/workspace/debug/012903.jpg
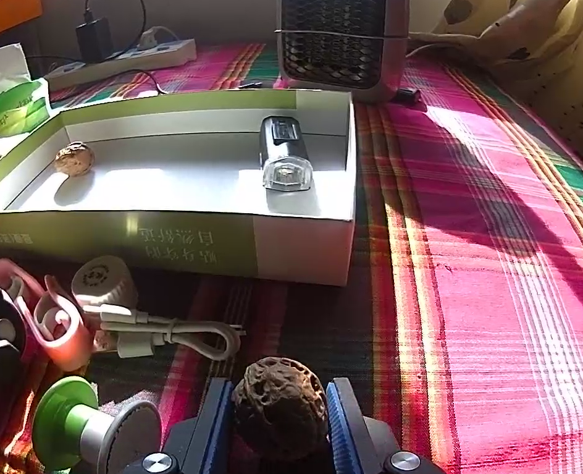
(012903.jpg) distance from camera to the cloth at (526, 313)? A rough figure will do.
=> Estimated at 0.15 metres.
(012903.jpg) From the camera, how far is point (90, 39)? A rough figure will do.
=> Looks like 0.46 metres.
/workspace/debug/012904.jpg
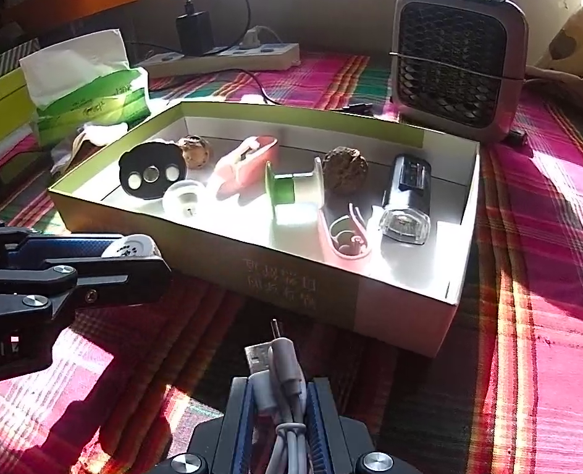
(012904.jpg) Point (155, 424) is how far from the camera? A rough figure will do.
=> That's 0.13 metres.
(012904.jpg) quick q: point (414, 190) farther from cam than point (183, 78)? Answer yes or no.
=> no
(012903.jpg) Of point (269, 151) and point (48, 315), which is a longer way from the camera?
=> Probably point (269, 151).
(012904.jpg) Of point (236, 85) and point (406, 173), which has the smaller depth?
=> Going with point (406, 173).
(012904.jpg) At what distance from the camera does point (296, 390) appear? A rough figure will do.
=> 0.11 metres or so.
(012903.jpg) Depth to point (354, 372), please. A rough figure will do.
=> Depth: 0.13 metres.
